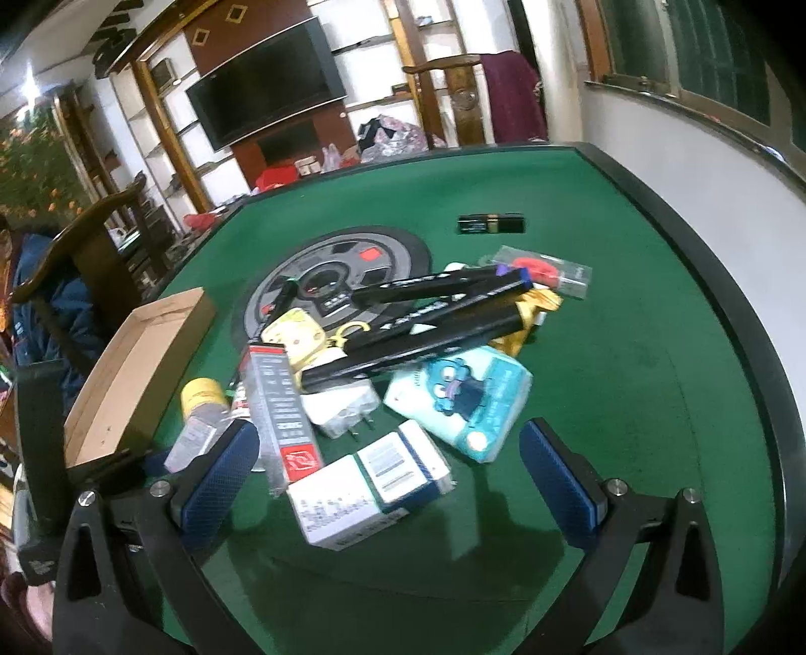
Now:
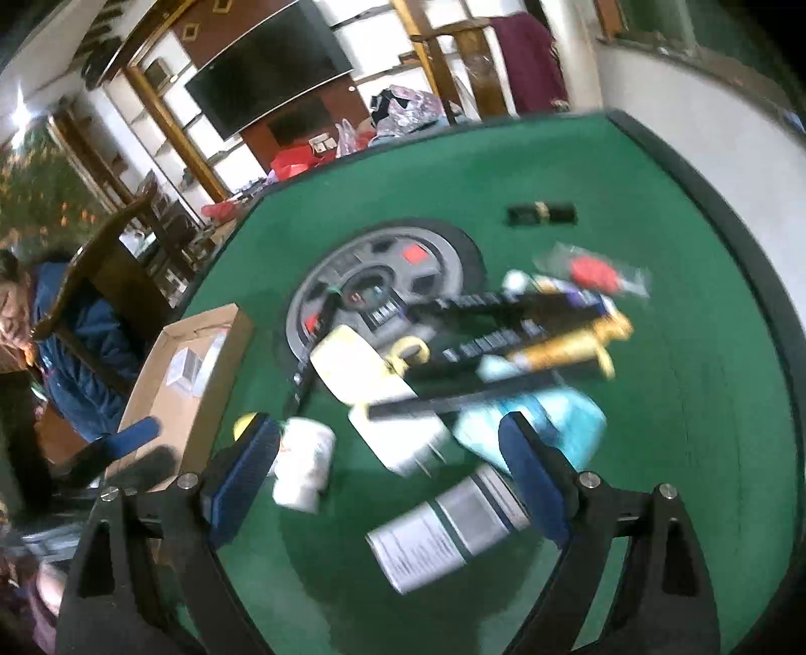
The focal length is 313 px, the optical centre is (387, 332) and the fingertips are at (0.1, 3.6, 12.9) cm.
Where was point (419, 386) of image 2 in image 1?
[353, 352]
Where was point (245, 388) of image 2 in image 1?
[200, 363]
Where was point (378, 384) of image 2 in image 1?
[317, 353]
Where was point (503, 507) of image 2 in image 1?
[424, 460]
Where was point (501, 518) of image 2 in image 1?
[423, 471]
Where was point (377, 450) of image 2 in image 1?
[309, 411]
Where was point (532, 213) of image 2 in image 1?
[483, 223]
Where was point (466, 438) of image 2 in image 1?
[392, 398]
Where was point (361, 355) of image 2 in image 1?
[307, 331]
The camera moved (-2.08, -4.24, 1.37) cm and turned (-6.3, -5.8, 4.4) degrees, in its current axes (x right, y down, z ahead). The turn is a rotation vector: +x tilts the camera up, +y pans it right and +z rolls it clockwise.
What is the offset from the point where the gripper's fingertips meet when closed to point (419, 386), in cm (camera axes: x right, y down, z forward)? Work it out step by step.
In image 1: (353, 352)
Lens distortion: small
Corrected for the turn = (353, 352) rotated by (6.3, 5.8, -4.4) degrees = (385, 319)
Shift in y = 319 − 386 = -67 px
Pixels from centre = 319 − 332 = -13 px
Depth = (focal length × move down − pixels from centre × move ahead) ÷ shift = (313 × (-4.24) − (-13) × 1.37) ÷ (-67) = (-1327.12 − (-17.81)) ÷ (-67) = -1309.31 ÷ (-67) = 19.5 cm
Right of the camera = (x − centre x) × depth ÷ focal length = (419 − 387) × 19.5 ÷ 313 = 2.0 cm
Down from the camera = (y − centre y) × depth ÷ focal length = (386 − 332) × 19.5 ÷ 313 = 3.4 cm
Offset = (right, down, depth) − fingertips = (2.0, 3.4, 19.5) − (0.1, 3.6, 12.9) = (1.9, -0.2, 6.6) cm
If I closed now, would that point be between the fingertips? no
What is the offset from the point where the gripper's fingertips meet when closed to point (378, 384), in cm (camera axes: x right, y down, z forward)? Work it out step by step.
In image 1: (317, 353)
Lens distortion: small
Corrected for the turn = (317, 353) rotated by (6.3, 5.8, -4.4) degrees = (350, 322)
Shift in y = 322 − 384 = -62 px
Pixels from centre = 322 − 332 = -10 px
Depth = (focal length × move down − pixels from centre × move ahead) ÷ shift = (313 × (-4.24) − (-10) × 1.37) ÷ (-62) = (-1327.12 − (-13.7)) ÷ (-62) = -1313.42 ÷ (-62) = 21.2 cm
Right of the camera = (x − centre x) × depth ÷ focal length = (378 − 387) × 21.2 ÷ 313 = -0.6 cm
Down from the camera = (y − centre y) × depth ÷ focal length = (384 − 332) × 21.2 ÷ 313 = 3.5 cm
Offset = (right, down, depth) − fingertips = (-0.6, 3.5, 21.2) − (0.1, 3.6, 12.9) = (-0.7, -0.1, 8.3) cm
If I closed now, would that point be between the fingertips? no
